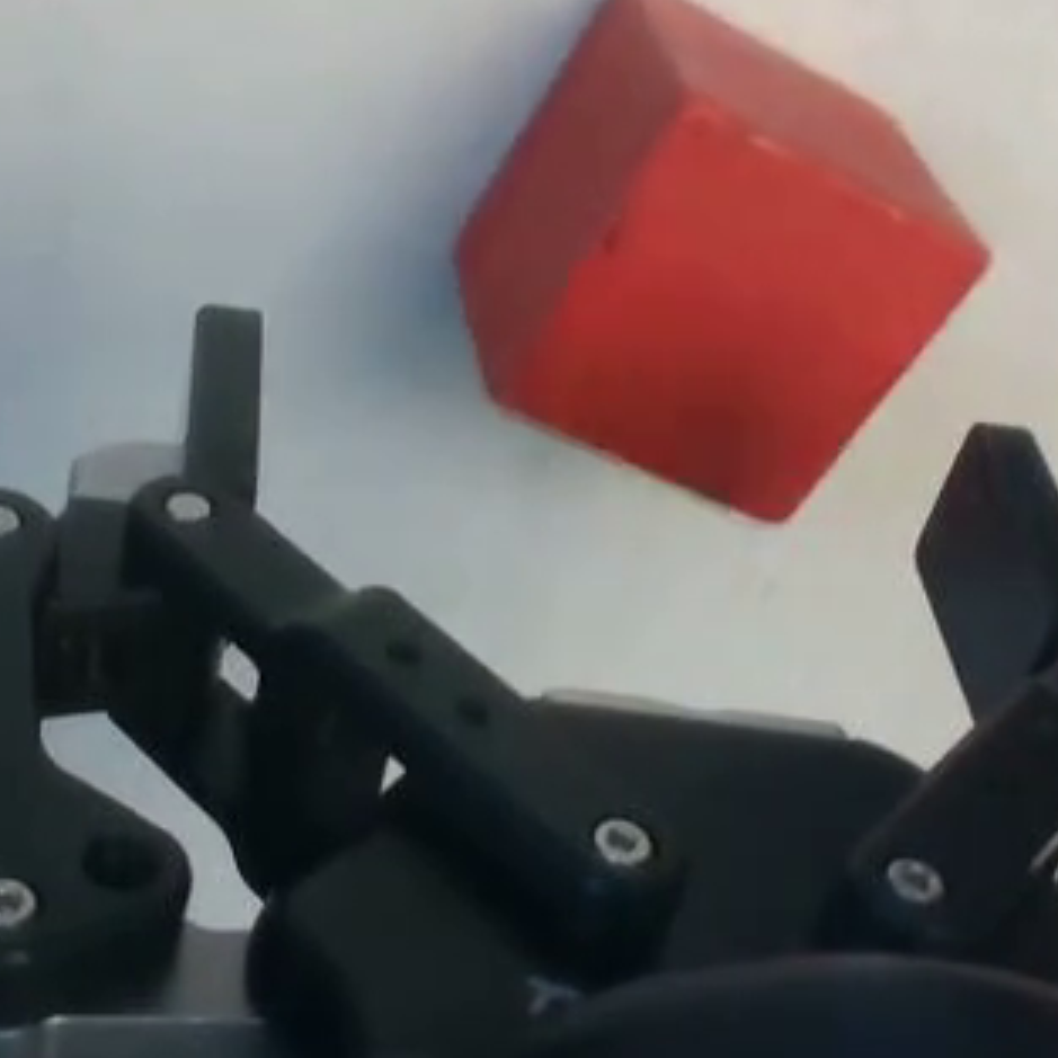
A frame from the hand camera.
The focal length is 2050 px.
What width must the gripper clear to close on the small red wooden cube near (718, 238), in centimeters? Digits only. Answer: 6.7
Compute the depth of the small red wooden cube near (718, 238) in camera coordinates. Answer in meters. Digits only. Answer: 0.265
